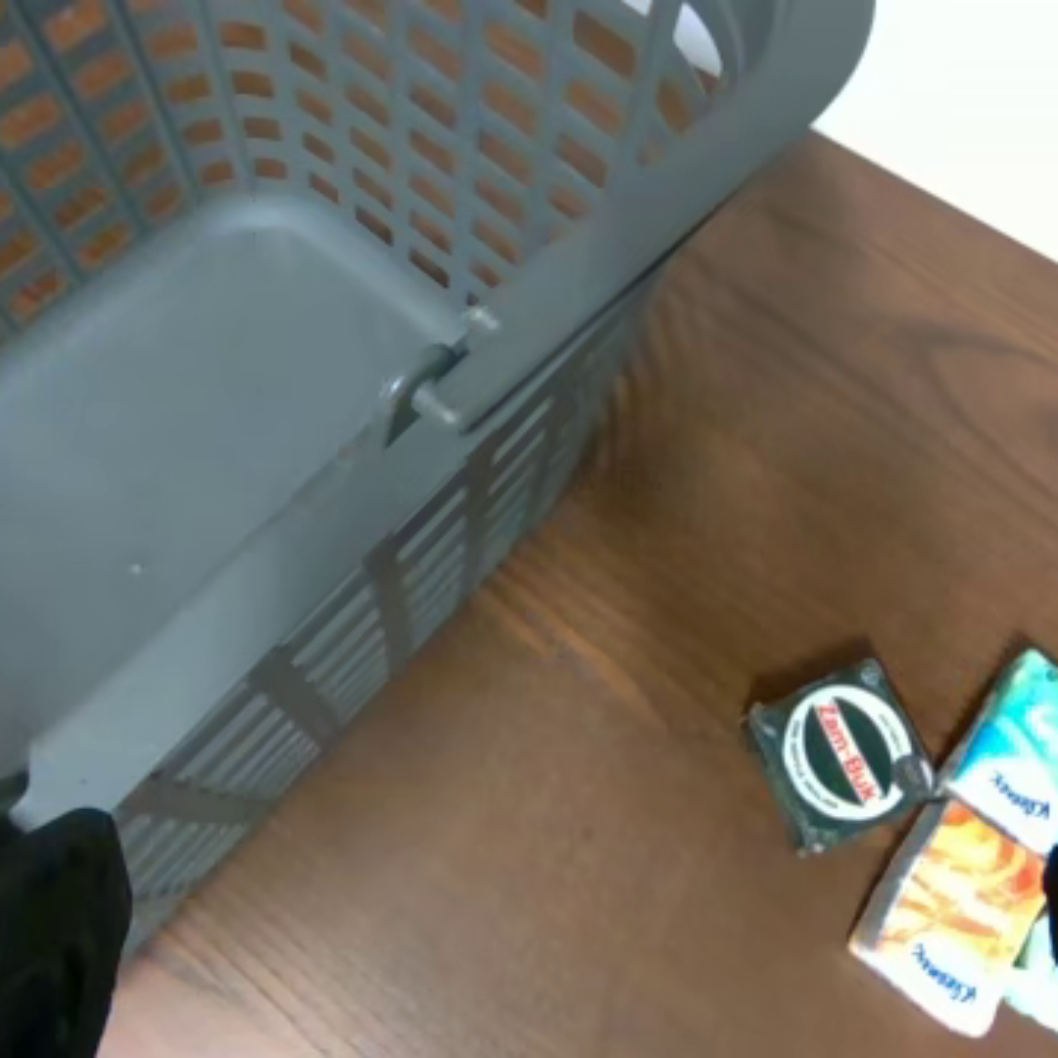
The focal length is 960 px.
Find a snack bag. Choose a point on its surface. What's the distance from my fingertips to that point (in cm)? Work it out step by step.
Where the fingertips would meet: at (571, 868), depth ≈ 9.5 cm
Snack bag: at (956, 906), depth ≈ 37.5 cm
Forward = object depth - fingertip depth = 37.5 - 9.5 = 28.0 cm
Right of the fingertips ≈ 14.9 cm
Down from the fingertips ≈ 11.5 cm
Distance = sqrt(forward^2 + right^2 + down^2) = sqrt(28.0^2 + 14.9^2 + 11.5^2) = 33.7 cm
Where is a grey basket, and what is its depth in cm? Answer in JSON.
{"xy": [145, 289], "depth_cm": 45.0}
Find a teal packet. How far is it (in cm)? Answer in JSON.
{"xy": [1033, 759], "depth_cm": 39.9}
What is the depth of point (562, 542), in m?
0.449
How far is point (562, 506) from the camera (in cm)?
45.6
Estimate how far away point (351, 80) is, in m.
0.380
